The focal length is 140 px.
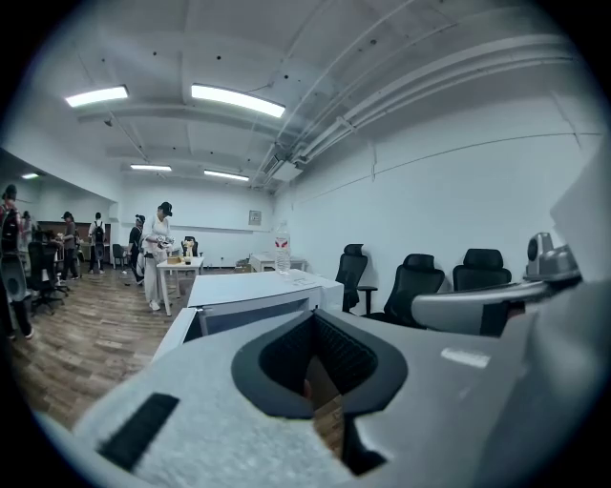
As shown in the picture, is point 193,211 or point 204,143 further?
point 193,211

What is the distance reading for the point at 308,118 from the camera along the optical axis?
231.7 cm

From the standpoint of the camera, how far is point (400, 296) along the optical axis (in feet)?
4.288

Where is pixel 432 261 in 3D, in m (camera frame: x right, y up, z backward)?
(1.176, -0.185, -1.120)

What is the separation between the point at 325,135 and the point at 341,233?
159.2 cm

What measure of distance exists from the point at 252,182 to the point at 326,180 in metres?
2.850

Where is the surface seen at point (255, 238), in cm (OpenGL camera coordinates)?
(-196.6, 13.1, -508.3)

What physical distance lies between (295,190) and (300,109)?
2.085m

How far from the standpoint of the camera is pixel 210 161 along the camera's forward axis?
3279 mm

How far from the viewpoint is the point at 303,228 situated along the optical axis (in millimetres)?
3410

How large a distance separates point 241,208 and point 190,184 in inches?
74.54

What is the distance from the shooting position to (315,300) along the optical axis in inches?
17.02

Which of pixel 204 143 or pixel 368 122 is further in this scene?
pixel 204 143

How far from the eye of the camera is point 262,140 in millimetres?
2847

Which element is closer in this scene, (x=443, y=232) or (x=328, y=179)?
(x=443, y=232)

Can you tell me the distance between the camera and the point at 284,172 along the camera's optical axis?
336.3 cm

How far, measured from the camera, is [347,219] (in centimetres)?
228.7

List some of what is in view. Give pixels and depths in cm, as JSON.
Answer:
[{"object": "microwave", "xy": [258, 290], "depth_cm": 37.0}]
